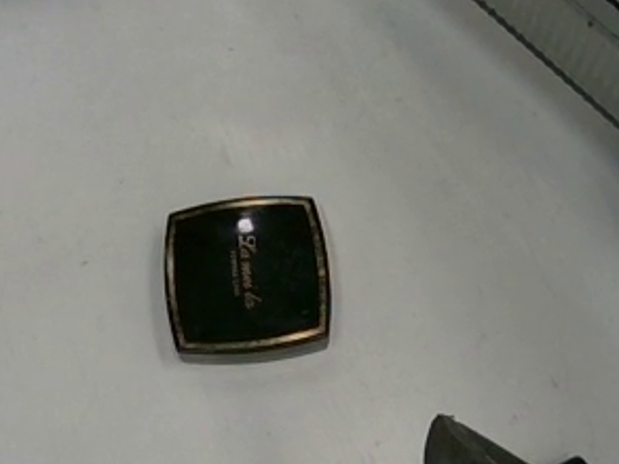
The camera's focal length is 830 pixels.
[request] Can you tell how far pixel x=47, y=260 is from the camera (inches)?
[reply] 14.1
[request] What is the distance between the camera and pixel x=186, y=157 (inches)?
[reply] 14.9
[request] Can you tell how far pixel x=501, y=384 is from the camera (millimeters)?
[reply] 334
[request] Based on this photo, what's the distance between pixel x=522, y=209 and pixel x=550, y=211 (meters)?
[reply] 0.011
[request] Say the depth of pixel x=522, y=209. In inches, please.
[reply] 14.4
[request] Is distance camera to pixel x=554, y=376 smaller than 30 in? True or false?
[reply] true
